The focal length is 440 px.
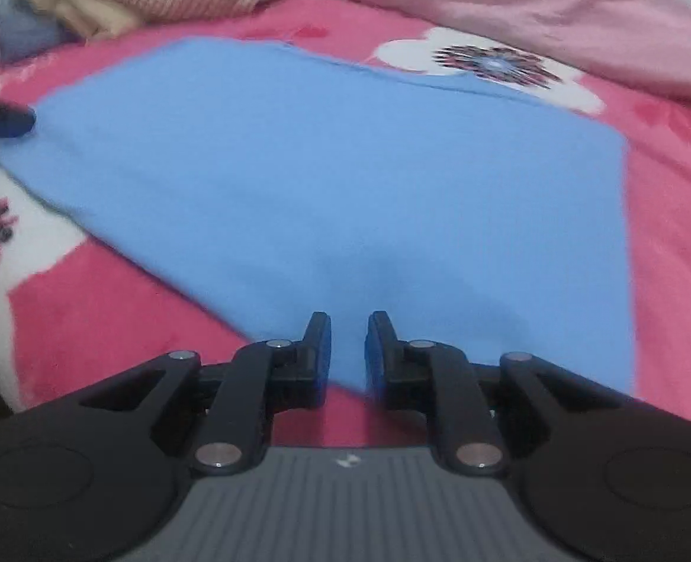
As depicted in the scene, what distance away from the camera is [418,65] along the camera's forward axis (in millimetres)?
396

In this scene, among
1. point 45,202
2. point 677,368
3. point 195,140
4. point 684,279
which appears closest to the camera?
point 677,368

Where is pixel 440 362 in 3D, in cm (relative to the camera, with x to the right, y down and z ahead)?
(2.0, 1.8, 9.2)

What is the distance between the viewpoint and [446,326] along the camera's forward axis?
0.529ft

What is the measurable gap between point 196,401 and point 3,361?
0.467 ft

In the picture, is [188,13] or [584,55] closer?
[584,55]

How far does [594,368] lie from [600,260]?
6.2cm

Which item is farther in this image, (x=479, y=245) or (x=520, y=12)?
(x=520, y=12)

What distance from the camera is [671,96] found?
361mm

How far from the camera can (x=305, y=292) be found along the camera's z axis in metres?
0.177

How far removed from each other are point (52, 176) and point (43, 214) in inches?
1.44

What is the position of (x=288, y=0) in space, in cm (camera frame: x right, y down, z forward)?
(-9.8, -46.7, 63.0)

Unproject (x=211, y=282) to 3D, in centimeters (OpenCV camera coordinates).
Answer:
(-5.7, 0.1, 18.3)

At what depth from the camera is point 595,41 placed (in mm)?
390

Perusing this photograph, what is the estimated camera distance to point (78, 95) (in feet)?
1.110

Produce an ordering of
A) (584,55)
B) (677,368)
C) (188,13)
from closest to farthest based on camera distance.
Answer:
(677,368) → (584,55) → (188,13)

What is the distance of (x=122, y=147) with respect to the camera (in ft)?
0.874

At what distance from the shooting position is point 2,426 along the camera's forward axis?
0.178ft

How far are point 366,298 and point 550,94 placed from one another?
31.3 centimetres

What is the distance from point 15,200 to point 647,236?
0.390m

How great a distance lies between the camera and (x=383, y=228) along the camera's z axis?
20.2cm

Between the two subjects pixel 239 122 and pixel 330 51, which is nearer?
pixel 239 122

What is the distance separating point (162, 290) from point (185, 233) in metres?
0.034
